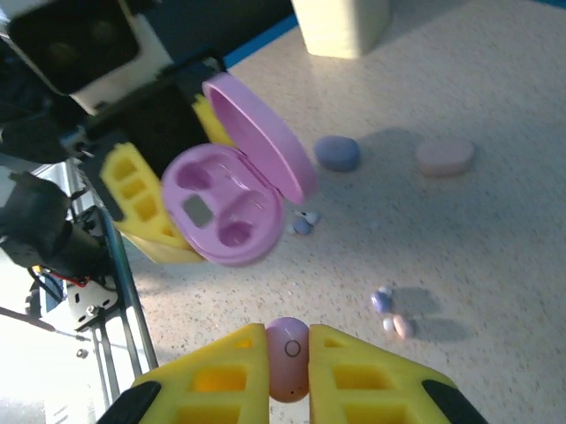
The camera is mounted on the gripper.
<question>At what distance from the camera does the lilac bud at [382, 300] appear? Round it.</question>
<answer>approximately 33 centimeters</answer>
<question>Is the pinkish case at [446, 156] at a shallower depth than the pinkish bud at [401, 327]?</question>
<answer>nope</answer>
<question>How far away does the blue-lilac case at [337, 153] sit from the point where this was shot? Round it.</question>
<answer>approximately 43 centimeters</answer>
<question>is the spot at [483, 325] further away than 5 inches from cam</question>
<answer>yep</answer>
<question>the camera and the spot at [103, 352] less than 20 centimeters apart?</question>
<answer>nope</answer>
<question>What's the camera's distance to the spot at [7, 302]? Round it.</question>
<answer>approximately 50 centimeters</answer>
